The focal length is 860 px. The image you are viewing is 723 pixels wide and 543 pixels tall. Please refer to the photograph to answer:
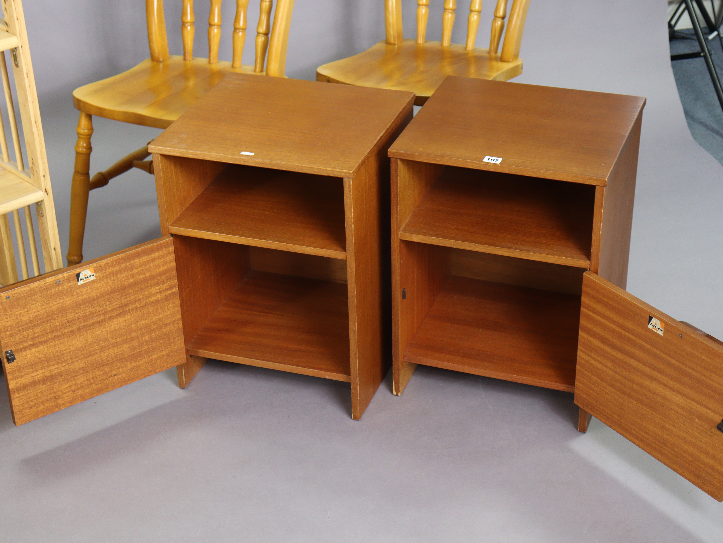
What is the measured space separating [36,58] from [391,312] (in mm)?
1824

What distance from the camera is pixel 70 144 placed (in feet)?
9.17

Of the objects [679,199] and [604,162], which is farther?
[679,199]

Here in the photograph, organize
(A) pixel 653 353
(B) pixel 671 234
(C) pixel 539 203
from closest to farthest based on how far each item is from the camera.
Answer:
1. (A) pixel 653 353
2. (C) pixel 539 203
3. (B) pixel 671 234

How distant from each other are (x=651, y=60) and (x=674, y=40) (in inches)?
29.3

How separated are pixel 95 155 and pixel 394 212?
1550 millimetres

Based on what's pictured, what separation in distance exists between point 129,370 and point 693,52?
8.96 feet

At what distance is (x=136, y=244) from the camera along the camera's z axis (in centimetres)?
199

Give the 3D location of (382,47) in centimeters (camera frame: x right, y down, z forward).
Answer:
(6, -60, 231)

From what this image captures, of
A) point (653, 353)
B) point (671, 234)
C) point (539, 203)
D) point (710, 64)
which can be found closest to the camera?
point (653, 353)

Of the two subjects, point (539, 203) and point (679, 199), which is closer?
point (539, 203)

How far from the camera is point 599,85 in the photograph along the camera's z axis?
10.4ft

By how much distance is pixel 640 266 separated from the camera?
2.18 metres

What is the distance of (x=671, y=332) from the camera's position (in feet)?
4.42

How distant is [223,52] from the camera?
10.3 ft

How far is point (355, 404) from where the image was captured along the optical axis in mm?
1690

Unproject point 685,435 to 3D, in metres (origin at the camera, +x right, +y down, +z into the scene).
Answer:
(0.53, 0.27, 1.40)

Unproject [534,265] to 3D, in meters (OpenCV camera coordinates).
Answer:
(0.39, -0.01, 1.92)

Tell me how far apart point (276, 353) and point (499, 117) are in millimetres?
649

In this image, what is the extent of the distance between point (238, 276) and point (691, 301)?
107 centimetres

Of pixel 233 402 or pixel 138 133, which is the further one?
pixel 138 133

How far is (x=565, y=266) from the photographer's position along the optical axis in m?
1.91

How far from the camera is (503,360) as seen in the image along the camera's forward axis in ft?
5.63
